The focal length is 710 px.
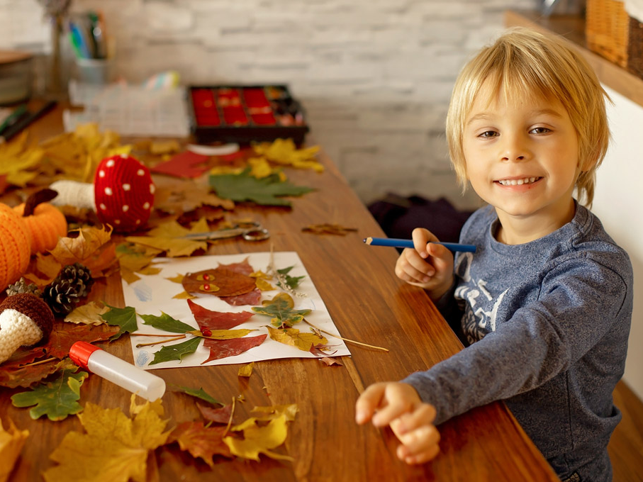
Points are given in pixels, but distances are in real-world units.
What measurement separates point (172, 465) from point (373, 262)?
0.52 meters

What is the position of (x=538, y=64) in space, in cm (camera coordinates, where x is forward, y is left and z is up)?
(94, -29, 23)

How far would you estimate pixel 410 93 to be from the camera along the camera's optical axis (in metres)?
2.23

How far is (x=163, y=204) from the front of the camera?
1278 mm

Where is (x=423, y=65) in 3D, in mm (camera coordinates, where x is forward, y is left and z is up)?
(2195, -315, 541)

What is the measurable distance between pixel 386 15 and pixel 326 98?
300 millimetres

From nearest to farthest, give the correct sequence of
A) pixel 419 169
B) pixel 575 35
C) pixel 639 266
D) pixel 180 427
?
1. pixel 180 427
2. pixel 639 266
3. pixel 575 35
4. pixel 419 169

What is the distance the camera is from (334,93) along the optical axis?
2187 millimetres

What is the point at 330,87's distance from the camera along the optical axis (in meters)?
2.18

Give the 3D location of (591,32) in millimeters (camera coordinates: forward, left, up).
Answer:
(1714, -650, 502)

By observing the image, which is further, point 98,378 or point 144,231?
point 144,231

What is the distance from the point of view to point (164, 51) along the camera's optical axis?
205 centimetres

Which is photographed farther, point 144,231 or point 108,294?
point 144,231

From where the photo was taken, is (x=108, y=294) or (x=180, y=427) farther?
(x=108, y=294)

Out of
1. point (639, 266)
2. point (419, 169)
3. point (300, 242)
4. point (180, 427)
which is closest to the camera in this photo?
point (180, 427)

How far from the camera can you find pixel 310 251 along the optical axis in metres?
1.12

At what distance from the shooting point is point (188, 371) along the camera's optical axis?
2.60 ft

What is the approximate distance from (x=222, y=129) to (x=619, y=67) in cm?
86

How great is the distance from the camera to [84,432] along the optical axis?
2.26ft

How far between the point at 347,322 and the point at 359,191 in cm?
145

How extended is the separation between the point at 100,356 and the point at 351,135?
1.59 meters

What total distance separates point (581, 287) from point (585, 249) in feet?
0.30

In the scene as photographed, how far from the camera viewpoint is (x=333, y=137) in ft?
7.39
